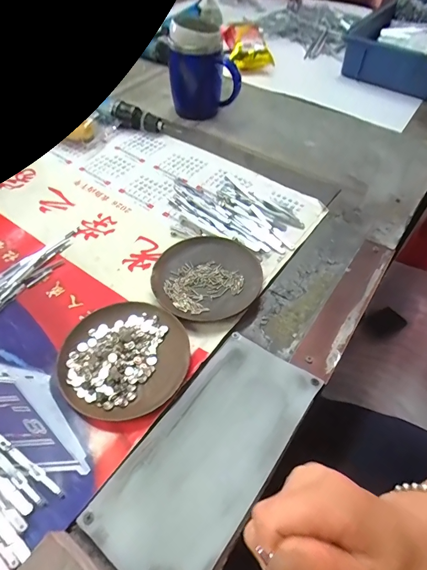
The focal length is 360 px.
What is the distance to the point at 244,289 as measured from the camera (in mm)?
383

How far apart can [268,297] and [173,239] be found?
0.140m

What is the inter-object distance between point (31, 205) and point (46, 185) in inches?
1.76

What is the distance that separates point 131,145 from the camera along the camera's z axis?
1.903ft

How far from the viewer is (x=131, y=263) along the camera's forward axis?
0.418m

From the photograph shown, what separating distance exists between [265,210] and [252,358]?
0.711 ft

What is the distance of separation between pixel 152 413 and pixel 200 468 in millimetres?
59

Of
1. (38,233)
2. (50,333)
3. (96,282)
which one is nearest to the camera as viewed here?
(50,333)

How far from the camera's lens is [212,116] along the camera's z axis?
2.133ft

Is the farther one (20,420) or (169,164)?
(169,164)

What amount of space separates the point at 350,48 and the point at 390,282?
635 mm

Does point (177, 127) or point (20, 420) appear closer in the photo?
point (20, 420)

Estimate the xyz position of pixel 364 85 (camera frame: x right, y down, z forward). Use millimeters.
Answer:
(320, -424, 761)

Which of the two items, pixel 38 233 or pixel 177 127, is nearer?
pixel 38 233

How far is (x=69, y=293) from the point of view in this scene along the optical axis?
15.38 inches

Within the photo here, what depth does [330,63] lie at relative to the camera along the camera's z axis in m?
0.841

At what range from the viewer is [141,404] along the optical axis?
0.998ft

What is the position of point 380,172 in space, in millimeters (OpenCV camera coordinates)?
(265, -178, 570)

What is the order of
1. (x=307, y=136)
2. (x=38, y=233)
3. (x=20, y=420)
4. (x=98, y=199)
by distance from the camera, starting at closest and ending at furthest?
1. (x=20, y=420)
2. (x=38, y=233)
3. (x=98, y=199)
4. (x=307, y=136)

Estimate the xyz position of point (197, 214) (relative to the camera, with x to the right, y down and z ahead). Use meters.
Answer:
(-0.021, -0.092, 0.465)

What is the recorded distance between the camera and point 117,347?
32.7 centimetres

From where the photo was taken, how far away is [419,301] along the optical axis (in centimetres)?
108.0

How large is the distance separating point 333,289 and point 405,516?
0.756 ft
